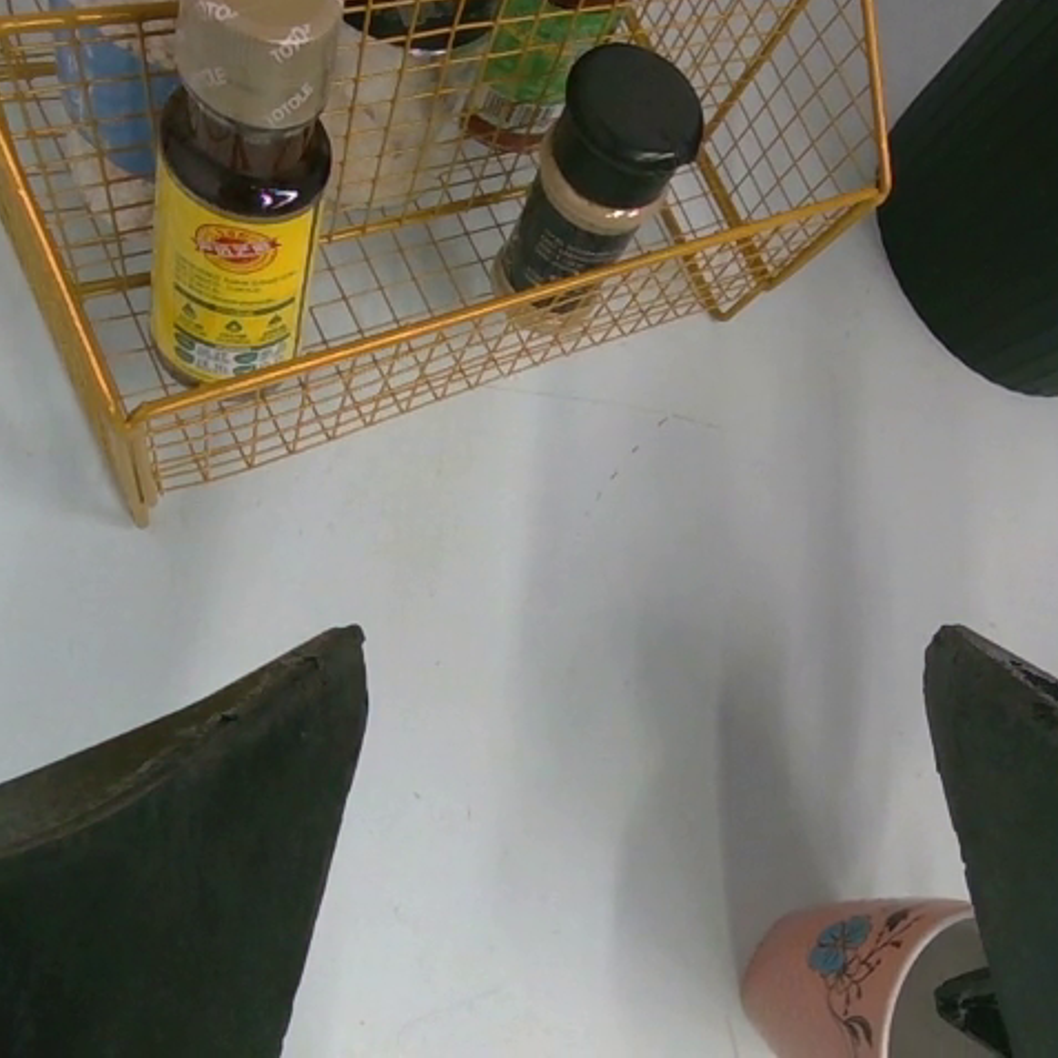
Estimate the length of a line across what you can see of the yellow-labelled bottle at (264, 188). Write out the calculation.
Actual span: about 3.5 cm
Edge pixels: (159, 182), (322, 192)
Apparent span = sqrt((322 - 159)^2 + (192 - 182)^2) = 163 px
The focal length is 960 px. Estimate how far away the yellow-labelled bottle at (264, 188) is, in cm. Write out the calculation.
Distance from the camera = focal length * actual span / apparent span = 960 * 3.5 / 163 = 20.6 cm
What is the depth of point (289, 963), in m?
0.118
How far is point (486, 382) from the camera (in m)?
0.379
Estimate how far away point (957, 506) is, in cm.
46.7
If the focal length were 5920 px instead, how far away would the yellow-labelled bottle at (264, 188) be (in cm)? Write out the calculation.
Distance from the camera = focal length * actual span / apparent span = 5920 * 3.5 / 163 = 127.1 cm
